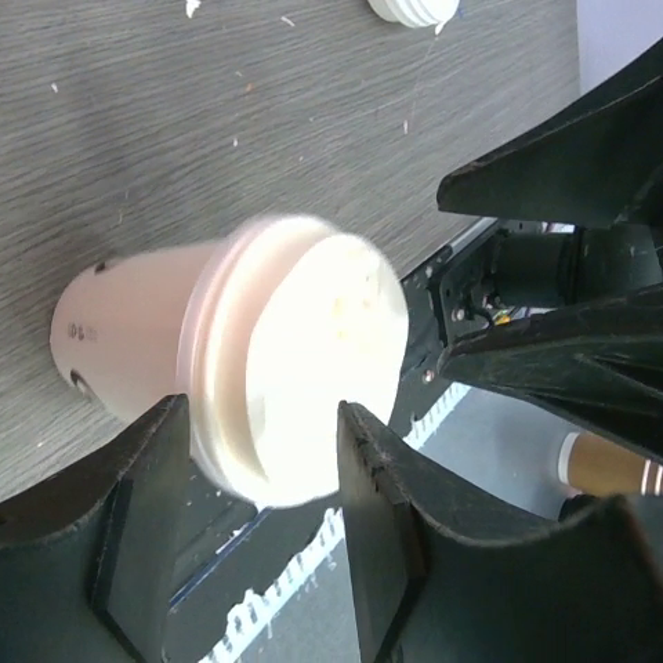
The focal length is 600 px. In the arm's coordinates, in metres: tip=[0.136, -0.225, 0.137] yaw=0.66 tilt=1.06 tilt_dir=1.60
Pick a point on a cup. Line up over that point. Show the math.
Cup: at (252, 321)
Going straight down, the gripper lands at: (240, 402)
Gap right in the picture ≈ 0.002 m
Gap up in the picture ≈ 0.022 m
Picture right, in the arm's axes = (cos(yaw), sin(yaw)) = (cos(0.66), sin(0.66)) = (0.790, 0.613)
Picture up, in the arm's axes = (-sin(yaw), cos(yaw)) = (-0.613, 0.790)
Move = gap right * picture right + gap up * picture up = 0.002 * (0.790, 0.613) + 0.022 * (-0.613, 0.790) = (-0.012, 0.019) m
Target = tip + move = (0.136, -0.225) + (-0.012, 0.019) = (0.124, -0.206) m
Length of the move = sqrt((-0.012)^2 + 0.019^2) = 0.022 m
Lined up already (within 0.02 m)? 0.022 >= 0.02, so no
